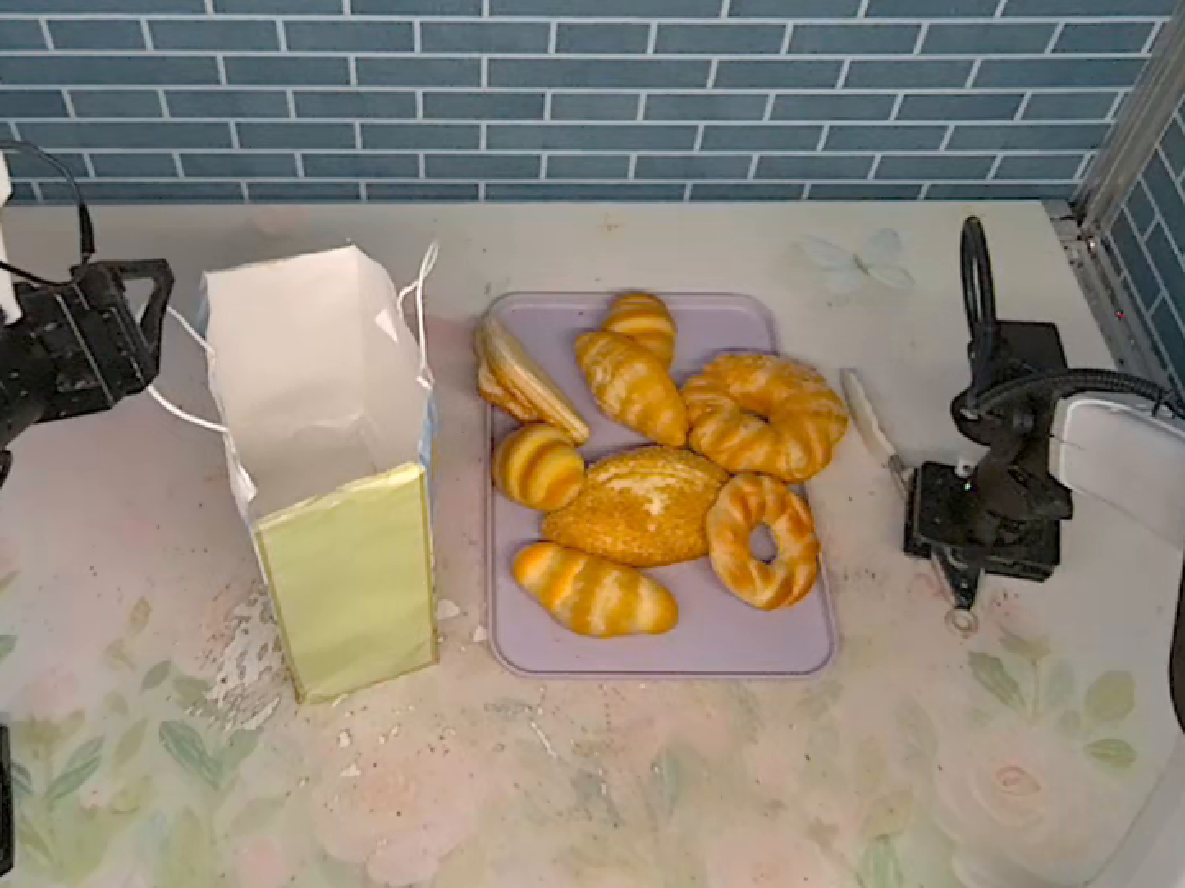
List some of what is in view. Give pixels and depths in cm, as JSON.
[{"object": "small round striped bun", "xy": [540, 466], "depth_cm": 96.8}, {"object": "white paper gift bag", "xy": [317, 389], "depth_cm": 97.5}, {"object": "glazed donut bread", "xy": [770, 501], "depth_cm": 96.0}, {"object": "twisted croissant bread", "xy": [629, 365], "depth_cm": 103.5}, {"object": "oval seeded loaf", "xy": [635, 508], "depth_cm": 95.9}, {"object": "striped long bun", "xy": [598, 598], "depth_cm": 92.1}]
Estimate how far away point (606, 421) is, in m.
1.064
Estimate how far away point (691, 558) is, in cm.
96.5
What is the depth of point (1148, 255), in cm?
121.3
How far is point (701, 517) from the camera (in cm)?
94.9
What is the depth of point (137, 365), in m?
0.596
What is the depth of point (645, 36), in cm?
112.7
